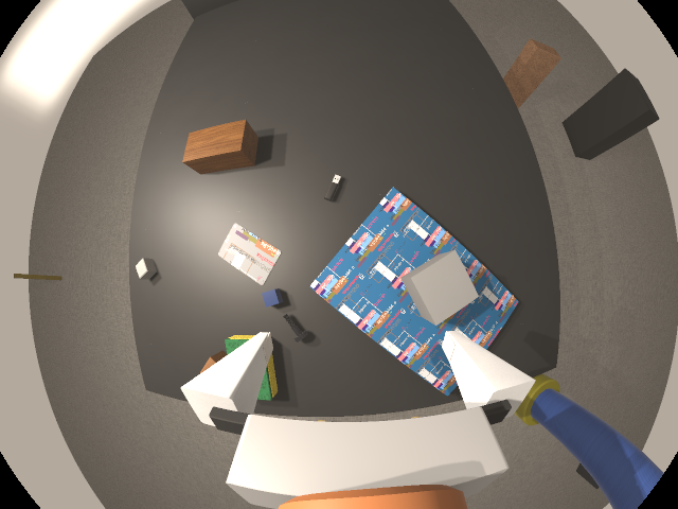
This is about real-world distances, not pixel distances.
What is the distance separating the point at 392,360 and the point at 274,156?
334 millimetres

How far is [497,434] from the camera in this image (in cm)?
94.2

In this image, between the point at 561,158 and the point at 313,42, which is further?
the point at 561,158

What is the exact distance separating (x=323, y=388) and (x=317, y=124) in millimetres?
385

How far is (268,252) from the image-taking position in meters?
0.322

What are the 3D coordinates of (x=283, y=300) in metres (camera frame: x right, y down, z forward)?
(-0.074, 0.061, 0.316)

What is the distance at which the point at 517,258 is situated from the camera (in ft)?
0.977

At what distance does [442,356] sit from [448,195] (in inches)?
8.65

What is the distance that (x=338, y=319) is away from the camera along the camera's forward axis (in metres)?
0.309

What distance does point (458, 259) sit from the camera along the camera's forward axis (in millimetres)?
234

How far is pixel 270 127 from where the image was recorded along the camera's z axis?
13.45 inches

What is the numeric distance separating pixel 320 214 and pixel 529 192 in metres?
0.339

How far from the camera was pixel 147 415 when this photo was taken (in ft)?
3.572

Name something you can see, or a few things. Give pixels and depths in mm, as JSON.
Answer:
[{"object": "card", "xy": [249, 253], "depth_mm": 324}, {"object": "book", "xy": [388, 300], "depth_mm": 292}, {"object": "bolt", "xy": [296, 329], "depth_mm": 298}, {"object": "plug", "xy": [333, 188], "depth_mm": 314}, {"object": "block", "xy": [221, 147], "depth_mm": 288}, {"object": "cube", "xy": [440, 287], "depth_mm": 233}]

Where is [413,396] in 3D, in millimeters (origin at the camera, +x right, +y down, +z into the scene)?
(105, 198, 291)

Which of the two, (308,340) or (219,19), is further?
(219,19)

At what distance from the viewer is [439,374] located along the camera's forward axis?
0.278 meters

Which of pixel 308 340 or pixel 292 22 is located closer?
pixel 308 340
